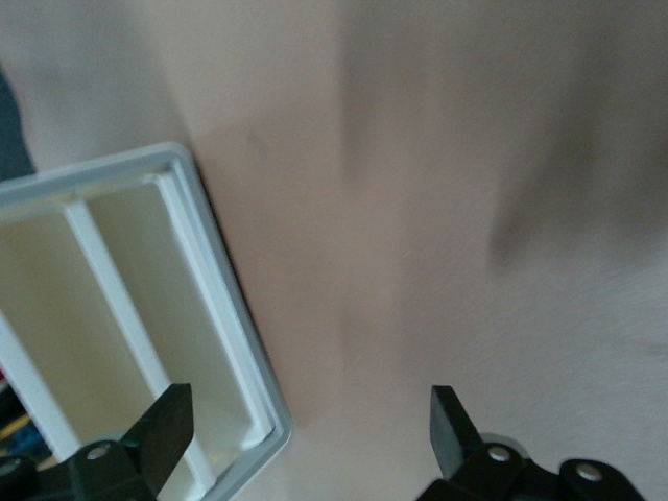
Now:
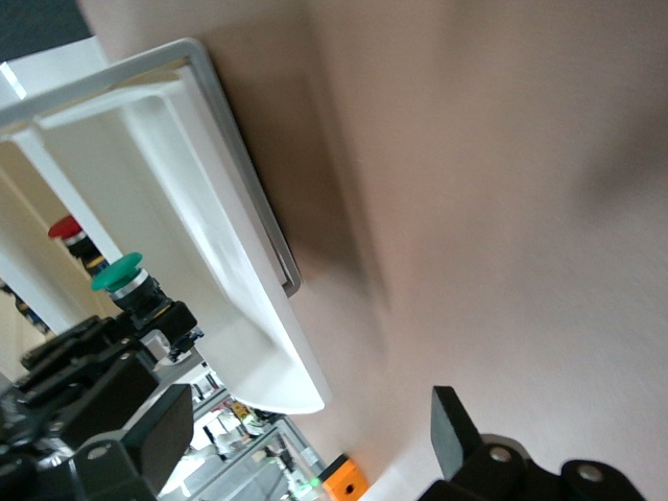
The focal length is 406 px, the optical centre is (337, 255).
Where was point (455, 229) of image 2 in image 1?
[557, 317]
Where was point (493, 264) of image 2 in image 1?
[622, 356]
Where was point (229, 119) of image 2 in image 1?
[211, 232]
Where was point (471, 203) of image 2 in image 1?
[585, 278]
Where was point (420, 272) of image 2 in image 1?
[493, 387]
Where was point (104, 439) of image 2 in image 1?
on the gripper
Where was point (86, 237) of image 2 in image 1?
[3, 391]
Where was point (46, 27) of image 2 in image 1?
out of view
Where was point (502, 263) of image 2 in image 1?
[638, 352]
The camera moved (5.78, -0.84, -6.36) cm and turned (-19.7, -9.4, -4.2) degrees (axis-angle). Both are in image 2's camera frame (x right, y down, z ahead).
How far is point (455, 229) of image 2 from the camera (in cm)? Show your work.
Match in image 1: (557, 317)
Lens distortion: small
With the camera's turn undone = (557, 317) rotated by (19.7, 9.4, 4.2) degrees = (652, 195)
Parallax in x = 652 − 455 = 197 px
Pixels from centre = 652 − 337 = 315 px
Depth = (focal length × move right − pixels from centre × move ahead) ÷ parallax = (406 × 5.78 − 315 × (-6.36)) ÷ 197 = (2346.68 − (-2003.4)) ÷ 197 = 4350.08 ÷ 197 = 22.1 cm
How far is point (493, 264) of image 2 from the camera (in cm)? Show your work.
Match in image 1: (622, 356)
Lens distortion: small
With the camera's turn undone = (622, 356) rotated by (19.7, 9.4, 4.2) degrees = (717, 243)
Parallax in x = 717 − 493 = 224 px
Pixels from centre = 717 − 337 = 380 px
Depth = (focal length × move right − pixels from centre × move ahead) ÷ parallax = (406 × 5.78 − 380 × (-6.36)) ÷ 224 = (2346.68 − (-2416.8)) ÷ 224 = 4763.48 ÷ 224 = 21.3 cm
